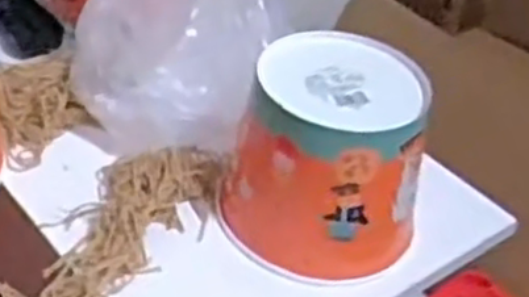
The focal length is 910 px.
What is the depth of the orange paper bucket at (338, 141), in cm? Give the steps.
Opposite edges: (324, 31), (324, 282)
Real size ≈ 19.4 cm
Size in pixels = 282 - 31 = 251 px
Depth = focal length × real size / size in pixels = 910 × 19.4 / 251 = 70.3 cm
